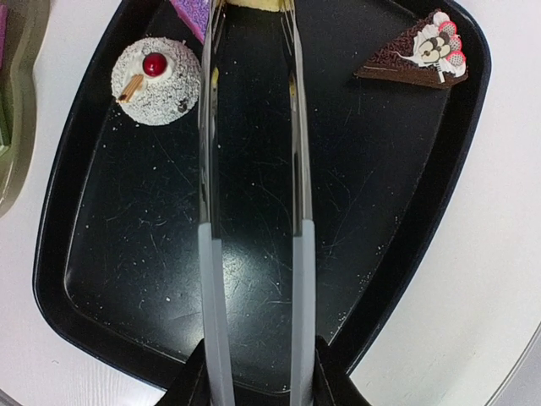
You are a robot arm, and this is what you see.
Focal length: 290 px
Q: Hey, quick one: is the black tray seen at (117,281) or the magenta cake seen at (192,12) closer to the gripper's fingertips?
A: The black tray.
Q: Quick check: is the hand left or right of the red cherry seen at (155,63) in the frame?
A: Right.
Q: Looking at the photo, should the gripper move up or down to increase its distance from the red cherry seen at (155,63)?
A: Down.
